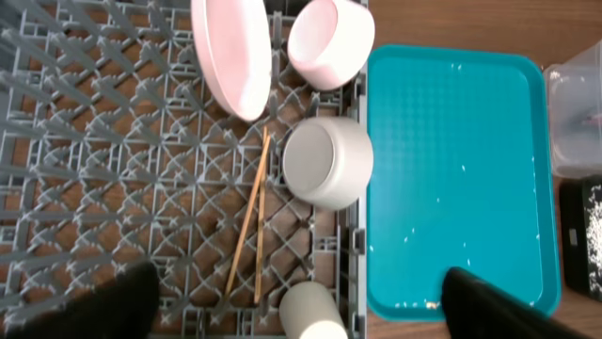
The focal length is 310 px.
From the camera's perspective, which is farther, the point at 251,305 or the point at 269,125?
the point at 269,125

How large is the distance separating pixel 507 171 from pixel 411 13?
30.2cm

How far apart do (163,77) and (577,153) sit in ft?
2.047

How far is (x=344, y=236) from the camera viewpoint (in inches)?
16.42

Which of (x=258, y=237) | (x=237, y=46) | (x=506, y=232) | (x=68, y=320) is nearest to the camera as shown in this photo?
(x=68, y=320)

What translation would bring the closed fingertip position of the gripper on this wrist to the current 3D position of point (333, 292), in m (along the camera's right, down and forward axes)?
(0.044, 0.135, 0.328)

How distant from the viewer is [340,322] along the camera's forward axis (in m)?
0.337

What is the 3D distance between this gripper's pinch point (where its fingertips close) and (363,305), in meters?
0.280

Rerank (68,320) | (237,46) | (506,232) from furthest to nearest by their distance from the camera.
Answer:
1. (506,232)
2. (237,46)
3. (68,320)

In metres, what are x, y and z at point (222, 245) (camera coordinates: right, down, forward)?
(-0.109, 0.102, 0.417)

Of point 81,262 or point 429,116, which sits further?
point 429,116

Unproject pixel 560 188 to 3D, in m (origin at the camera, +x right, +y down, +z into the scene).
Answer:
(0.415, 0.029, 0.487)

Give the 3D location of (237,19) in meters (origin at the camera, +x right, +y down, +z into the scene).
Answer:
(-0.079, -0.183, 0.367)

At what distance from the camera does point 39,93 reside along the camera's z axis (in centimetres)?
40.5

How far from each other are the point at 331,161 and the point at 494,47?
1.313ft

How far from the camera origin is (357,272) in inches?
13.76

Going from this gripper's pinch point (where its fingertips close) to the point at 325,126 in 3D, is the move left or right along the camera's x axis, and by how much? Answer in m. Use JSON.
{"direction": "right", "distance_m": 0.027}

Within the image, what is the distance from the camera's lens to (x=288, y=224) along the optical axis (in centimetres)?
43.3

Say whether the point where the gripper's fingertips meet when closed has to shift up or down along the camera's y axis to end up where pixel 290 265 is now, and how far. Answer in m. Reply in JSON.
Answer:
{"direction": "down", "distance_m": 0.098}

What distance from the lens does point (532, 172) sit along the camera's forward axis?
486mm

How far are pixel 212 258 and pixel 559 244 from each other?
0.530 m

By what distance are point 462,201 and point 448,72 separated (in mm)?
209

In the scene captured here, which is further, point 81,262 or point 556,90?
point 556,90

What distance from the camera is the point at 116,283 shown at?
75 mm

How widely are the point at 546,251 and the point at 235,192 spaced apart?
0.480m

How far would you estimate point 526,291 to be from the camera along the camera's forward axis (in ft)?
1.505

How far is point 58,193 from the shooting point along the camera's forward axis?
1.319 ft
